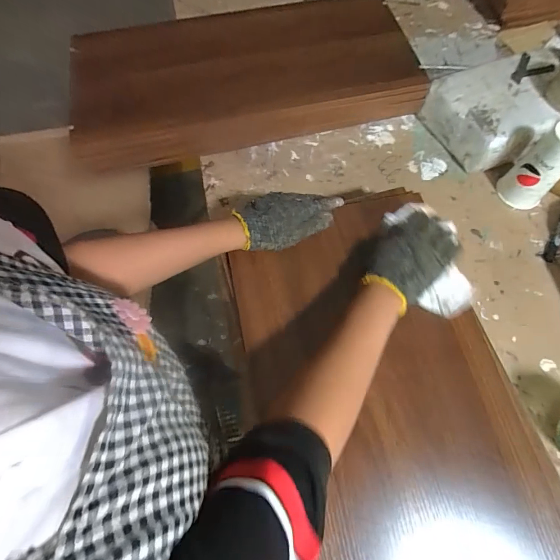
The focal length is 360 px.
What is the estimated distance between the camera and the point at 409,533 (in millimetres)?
402

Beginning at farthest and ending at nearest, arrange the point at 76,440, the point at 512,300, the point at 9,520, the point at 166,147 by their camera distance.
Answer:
the point at 166,147
the point at 512,300
the point at 76,440
the point at 9,520

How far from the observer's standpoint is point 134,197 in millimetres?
1697

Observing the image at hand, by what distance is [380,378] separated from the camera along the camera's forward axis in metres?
0.457

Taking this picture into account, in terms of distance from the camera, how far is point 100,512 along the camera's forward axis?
0.629 feet

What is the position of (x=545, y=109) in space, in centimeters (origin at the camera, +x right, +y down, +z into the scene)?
(49.8, -32.0, 61.8)

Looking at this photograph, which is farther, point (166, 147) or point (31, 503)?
point (166, 147)

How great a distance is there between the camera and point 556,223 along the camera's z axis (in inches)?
25.63

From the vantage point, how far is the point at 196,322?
4.843 feet

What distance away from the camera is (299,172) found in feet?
2.348

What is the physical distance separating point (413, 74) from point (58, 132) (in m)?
1.674

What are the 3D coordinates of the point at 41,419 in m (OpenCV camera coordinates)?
(-0.109, 0.064, 0.178)

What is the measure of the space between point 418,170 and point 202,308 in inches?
40.82

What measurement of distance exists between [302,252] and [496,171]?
0.468 metres

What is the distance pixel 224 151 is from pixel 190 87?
0.445 ft

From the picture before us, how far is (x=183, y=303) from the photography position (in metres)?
1.494

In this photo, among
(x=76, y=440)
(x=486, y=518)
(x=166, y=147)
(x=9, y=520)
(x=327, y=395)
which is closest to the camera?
(x=9, y=520)

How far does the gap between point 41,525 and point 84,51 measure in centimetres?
85.4

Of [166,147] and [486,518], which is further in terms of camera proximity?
[166,147]

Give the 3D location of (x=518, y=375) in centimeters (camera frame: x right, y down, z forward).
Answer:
(39.4, 15.6, 57.3)

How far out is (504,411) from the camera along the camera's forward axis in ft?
1.472

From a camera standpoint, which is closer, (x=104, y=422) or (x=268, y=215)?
(x=104, y=422)

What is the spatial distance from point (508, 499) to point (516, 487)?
0.018m
